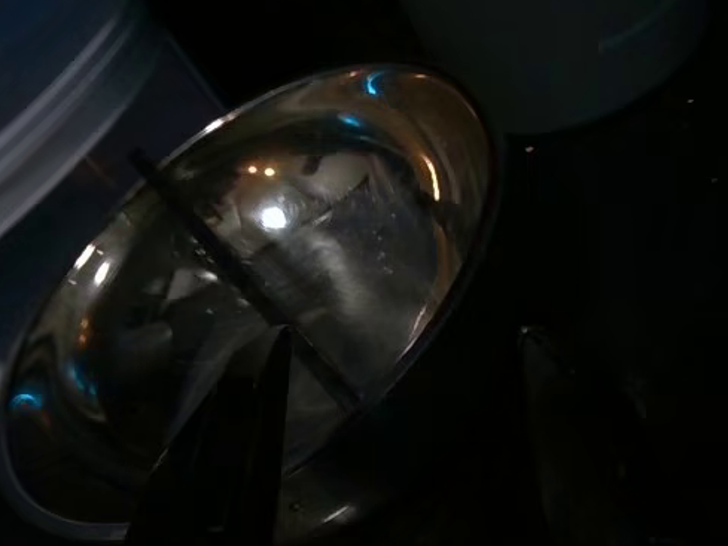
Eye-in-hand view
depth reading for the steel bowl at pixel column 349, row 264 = 8 inches
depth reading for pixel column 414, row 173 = 8 inches
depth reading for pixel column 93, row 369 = 8 inches
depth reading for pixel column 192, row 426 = 3 inches
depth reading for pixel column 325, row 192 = 8 inches
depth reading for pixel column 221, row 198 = 9 inches
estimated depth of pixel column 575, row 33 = 9 inches
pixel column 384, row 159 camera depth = 8 inches
